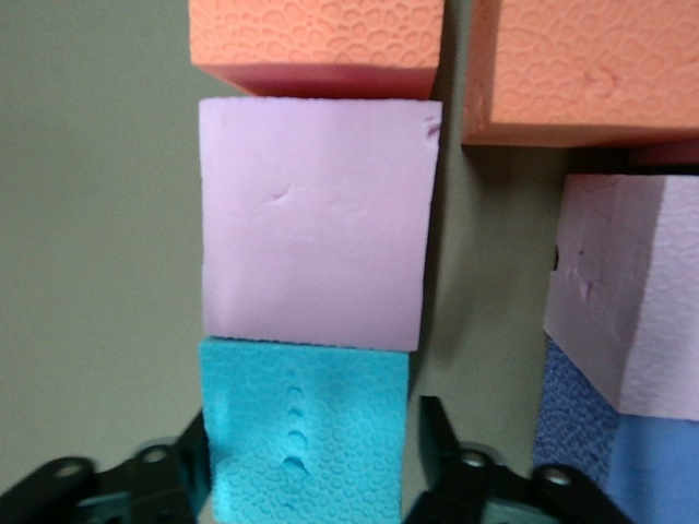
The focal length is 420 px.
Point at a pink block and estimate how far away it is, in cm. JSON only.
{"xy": [623, 308], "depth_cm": 11.1}
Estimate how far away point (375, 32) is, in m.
0.092
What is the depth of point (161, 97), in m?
0.161
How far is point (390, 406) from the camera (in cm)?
11.3
